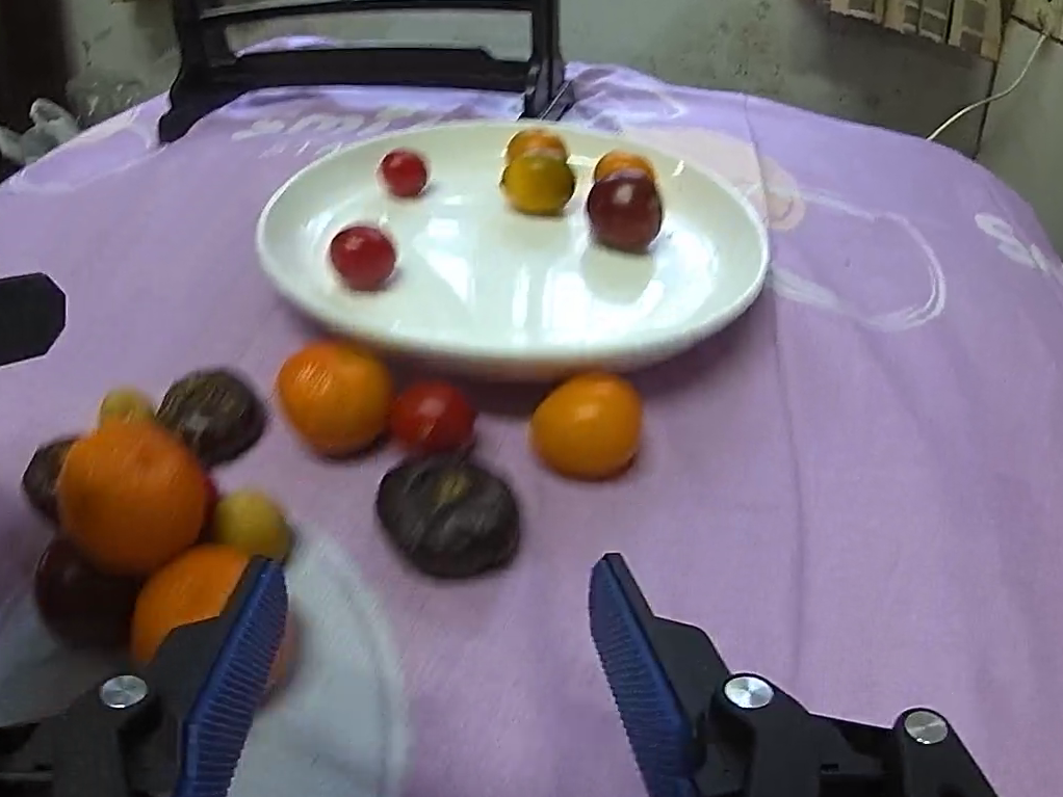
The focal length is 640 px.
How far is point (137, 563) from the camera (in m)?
0.162
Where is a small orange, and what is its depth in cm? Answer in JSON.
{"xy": [334, 393], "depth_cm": 21.9}
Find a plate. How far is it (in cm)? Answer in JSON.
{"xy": [501, 294], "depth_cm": 29.8}
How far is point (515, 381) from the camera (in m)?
0.260
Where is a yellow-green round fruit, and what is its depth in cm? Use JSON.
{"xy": [248, 520], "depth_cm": 19.1}
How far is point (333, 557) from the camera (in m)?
0.204
